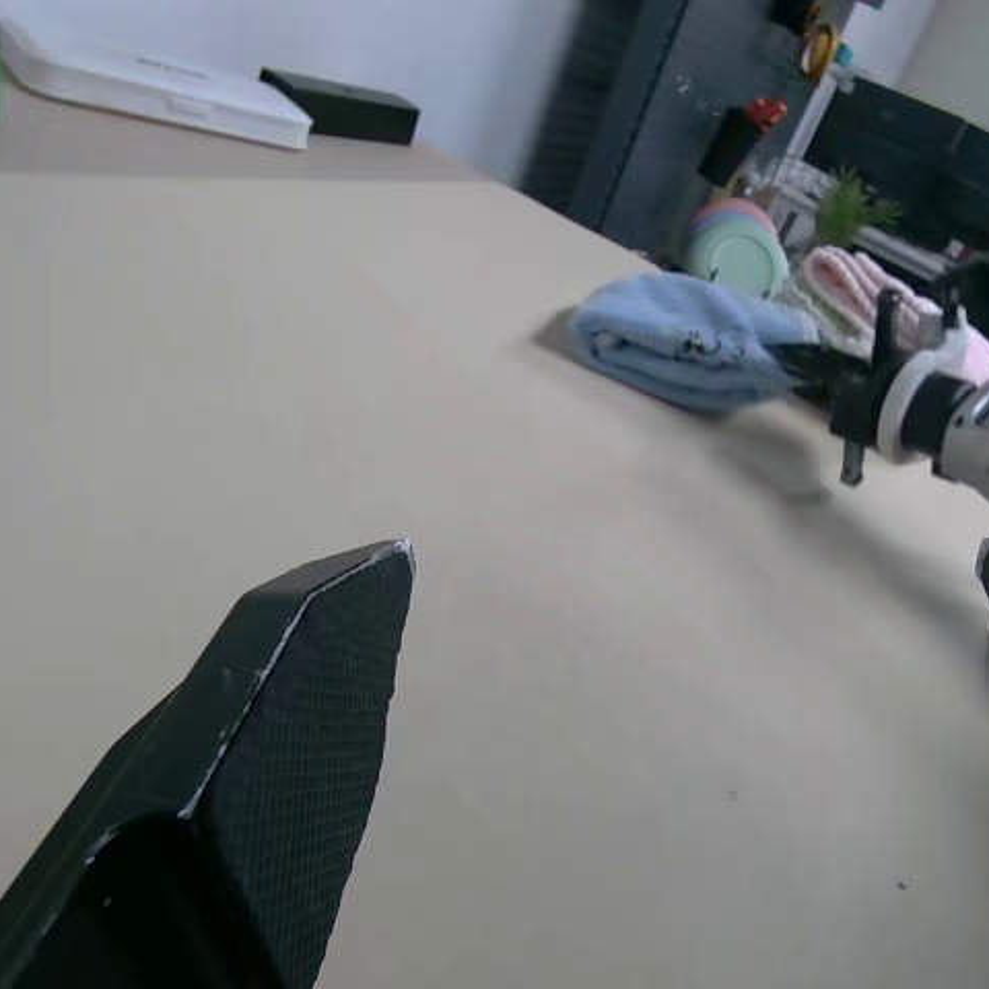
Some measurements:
Find the true width of the towel @ (678,338). A rough figure will do.
0.14 m
Compute the depth of the towel @ (678,338) in camera coordinates. A rough figure will do.
0.51 m
